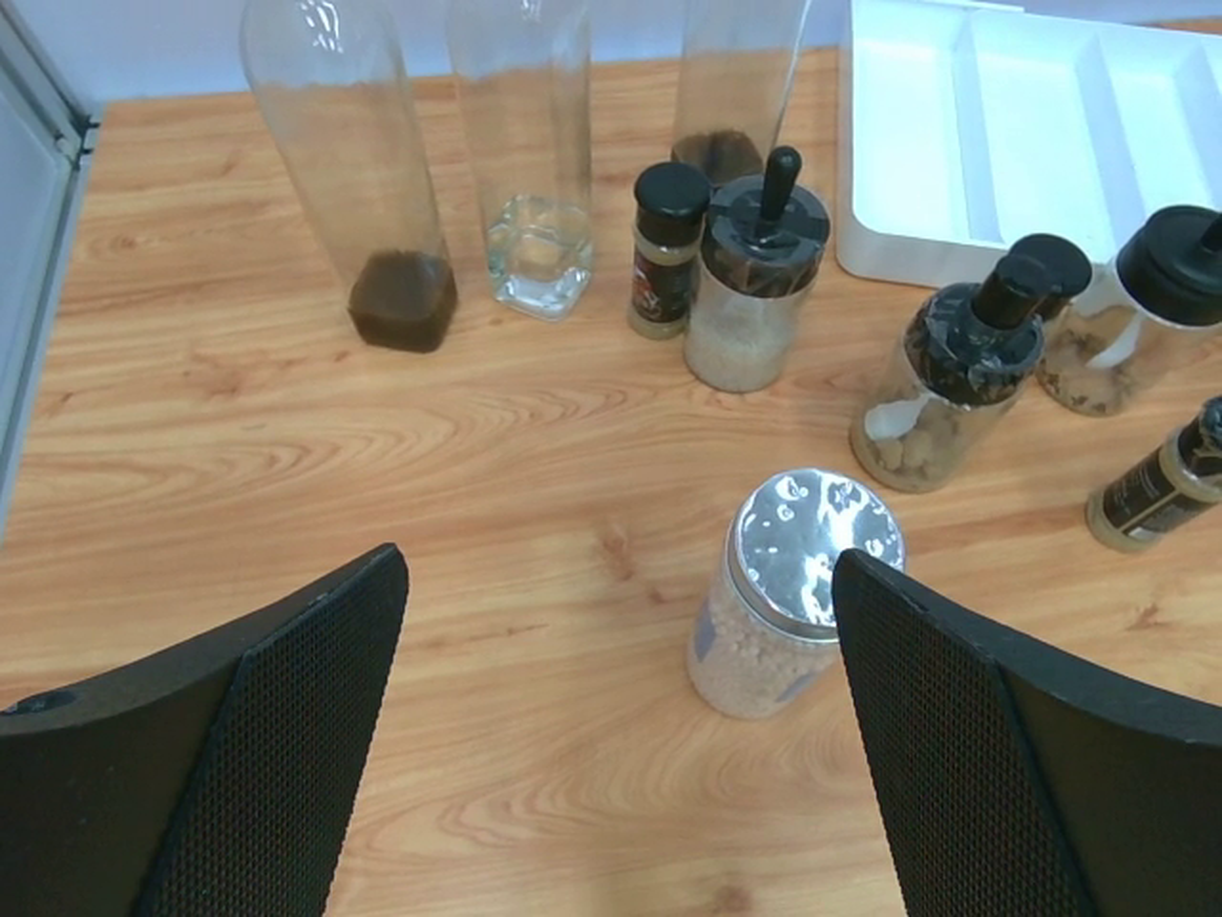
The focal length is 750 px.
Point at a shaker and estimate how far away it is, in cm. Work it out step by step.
Location: (766, 228)
Edges: (701, 251), (813, 286)
Apparent size = sqrt((813 - 701)**2 + (286 - 251)**2) = 117 px
True size ~ 5.9 cm
Distance from the camera = focal length * true size / apparent size = 750 * 5.9 / 117 = 37.8 cm
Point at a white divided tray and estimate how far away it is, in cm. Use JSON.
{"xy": [999, 125], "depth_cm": 57.0}
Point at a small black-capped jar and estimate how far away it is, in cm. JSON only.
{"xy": [673, 191], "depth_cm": 38.3}
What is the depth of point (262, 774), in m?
0.090
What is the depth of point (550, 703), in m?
0.360
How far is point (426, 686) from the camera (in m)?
0.363
